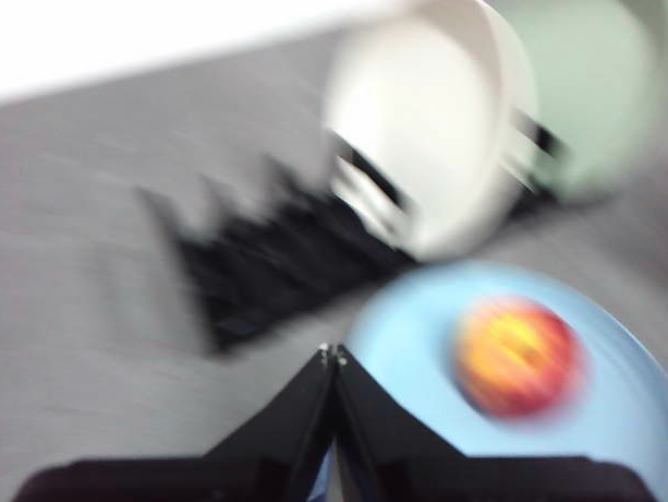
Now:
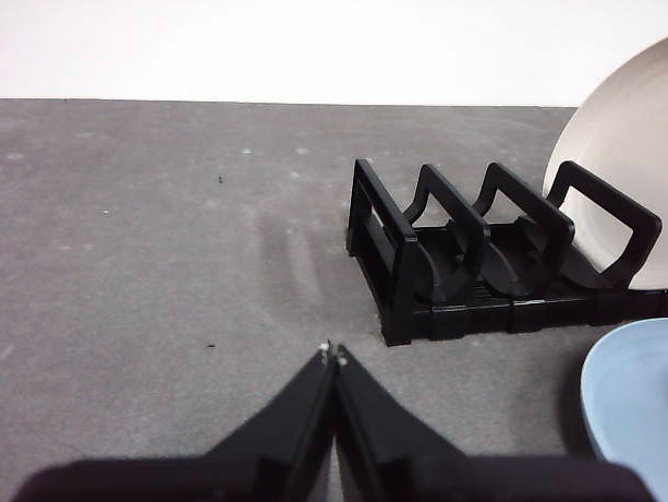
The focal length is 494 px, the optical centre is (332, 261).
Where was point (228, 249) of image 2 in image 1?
[49, 295]
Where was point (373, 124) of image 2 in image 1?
[182, 82]
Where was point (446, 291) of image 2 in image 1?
[244, 298]
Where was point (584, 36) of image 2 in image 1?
out of view
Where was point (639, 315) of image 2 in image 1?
[410, 262]
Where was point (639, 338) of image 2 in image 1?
[402, 293]
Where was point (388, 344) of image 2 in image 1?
[207, 356]
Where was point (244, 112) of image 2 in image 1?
[41, 100]
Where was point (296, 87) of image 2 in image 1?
[92, 53]
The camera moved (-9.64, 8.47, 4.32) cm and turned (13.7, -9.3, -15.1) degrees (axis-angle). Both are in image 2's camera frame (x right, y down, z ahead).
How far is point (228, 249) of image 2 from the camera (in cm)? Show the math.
Same point in image 1: (49, 295)
Lens distortion: small
Without the rotation = (49, 295) rotated by (-13.7, 9.3, 15.1) degrees = (127, 347)
Parallax in x = 127 - 228 = -101 px
Pixels from centre = 127 - 332 = -205 px
Depth = (focal length * move right - pixels from centre * move ahead) / parallax = (494 * (-9.64) - (-205) * 4.32) / (-101) = (-4762.16 - (-885.6)) / (-101) = -3876.56 / (-101) = 38.4 cm
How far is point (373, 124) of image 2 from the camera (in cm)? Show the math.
Same point in image 1: (182, 82)
Lens distortion: small
Without the rotation = (182, 82) rotated by (-13.7, 9.3, 15.1) degrees = (304, 190)
Parallax in x = 304 - 373 = -69 px
Pixels from centre = 304 - 332 = -28 px
Depth = (focal length * move right - pixels from centre * move ahead) / parallax = (494 * (-9.64) - (-28) * 4.32) / (-69) = (-4762.16 - (-120.96)) / (-69) = -4641.2 / (-69) = 67.3 cm
